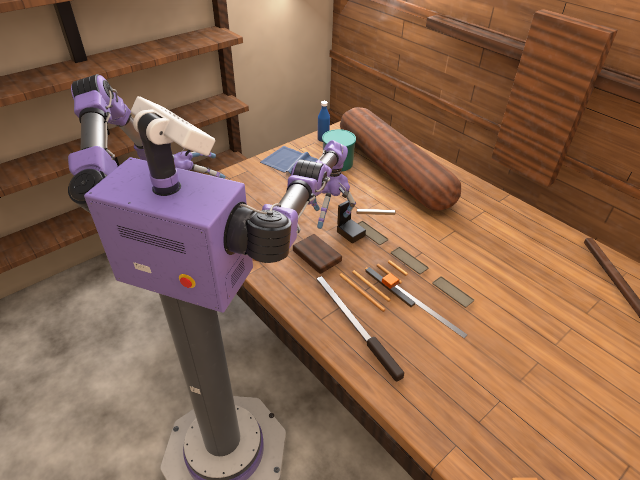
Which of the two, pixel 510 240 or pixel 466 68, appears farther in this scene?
pixel 466 68

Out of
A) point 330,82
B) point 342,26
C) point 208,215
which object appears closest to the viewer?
point 208,215

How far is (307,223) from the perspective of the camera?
2133 mm

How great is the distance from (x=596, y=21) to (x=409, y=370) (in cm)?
169.2

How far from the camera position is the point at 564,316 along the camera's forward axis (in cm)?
176.8

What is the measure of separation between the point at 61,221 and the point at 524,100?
8.154ft

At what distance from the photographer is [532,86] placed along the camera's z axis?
7.306 feet

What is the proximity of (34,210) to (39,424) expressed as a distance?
3.639 feet

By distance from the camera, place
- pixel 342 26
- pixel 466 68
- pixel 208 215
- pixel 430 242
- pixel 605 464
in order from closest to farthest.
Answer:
pixel 208 215, pixel 605 464, pixel 430 242, pixel 466 68, pixel 342 26

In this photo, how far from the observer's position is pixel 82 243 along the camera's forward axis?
2.91m

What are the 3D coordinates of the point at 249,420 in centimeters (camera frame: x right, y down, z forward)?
(-30.4, 77.9, 209.0)

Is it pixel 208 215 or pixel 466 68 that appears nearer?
pixel 208 215

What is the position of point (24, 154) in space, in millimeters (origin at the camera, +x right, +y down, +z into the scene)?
(-1481, -428, 2428)

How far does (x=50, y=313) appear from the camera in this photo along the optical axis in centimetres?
268.1

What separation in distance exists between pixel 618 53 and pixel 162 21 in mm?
2171

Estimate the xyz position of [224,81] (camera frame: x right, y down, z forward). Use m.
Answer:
(-0.576, -0.956, 2.923)

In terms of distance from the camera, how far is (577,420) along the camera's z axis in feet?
4.81

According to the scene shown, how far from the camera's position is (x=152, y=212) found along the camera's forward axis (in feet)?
3.68

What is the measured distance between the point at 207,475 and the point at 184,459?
146 mm

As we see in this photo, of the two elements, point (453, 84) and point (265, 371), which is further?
point (453, 84)

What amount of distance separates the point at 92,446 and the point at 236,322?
2.898 feet

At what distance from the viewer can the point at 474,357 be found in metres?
1.63

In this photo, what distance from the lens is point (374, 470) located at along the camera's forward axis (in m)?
2.08
